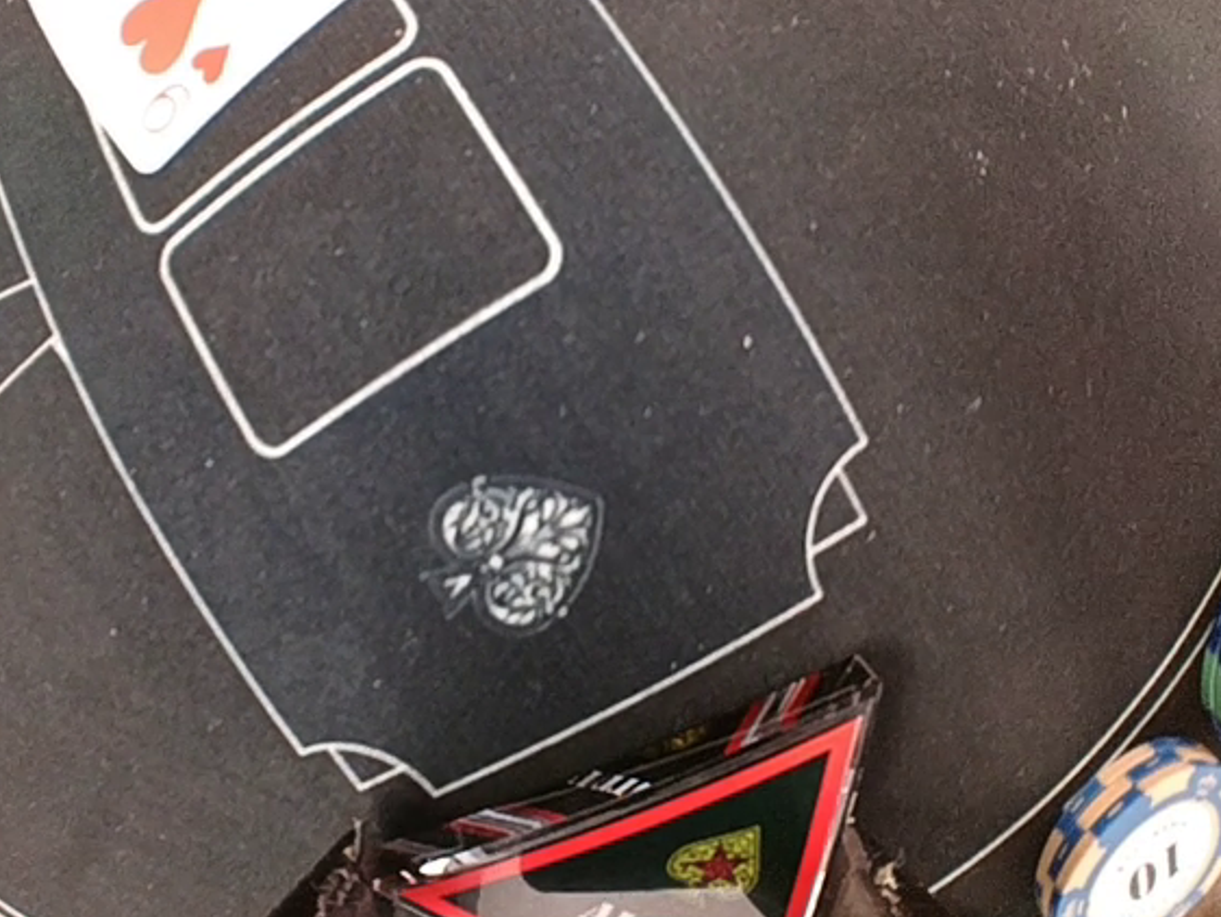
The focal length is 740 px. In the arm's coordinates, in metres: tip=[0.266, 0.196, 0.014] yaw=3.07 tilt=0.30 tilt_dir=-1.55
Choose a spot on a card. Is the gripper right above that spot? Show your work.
Card: pixel (157, 40)
Going straight down, the gripper lands at: (607, 869)
Error right in the picture ≈ -0.059 m
Error up in the picture ≈ 0.116 m
Picture right, in the arm's axes = (cos(yaw), sin(yaw)) = (cos(3.07), sin(3.07)) = (-0.997, 0.072)
Picture up, in the arm's axes = (-sin(yaw), cos(yaw)) = (-0.072, -0.997)
Move = error right × picture right + error up × picture up = -0.059 × (-0.997, 0.072) + 0.116 × (-0.072, -0.997) = (0.050, -0.120) m
Target = tip + move = (0.266, 0.196) + (0.050, -0.120) = (0.316, 0.076) m
Distance to move = √(0.050² + (-0.120)²) = 0.130 m
Lined up (within 0.02 m)? 0.130 ≥ 0.02, so no
